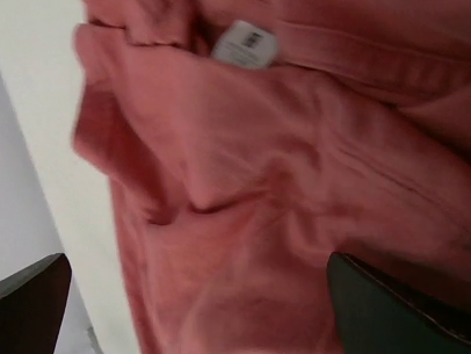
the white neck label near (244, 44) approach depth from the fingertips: 76 mm
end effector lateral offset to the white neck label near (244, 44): 19 mm to the right
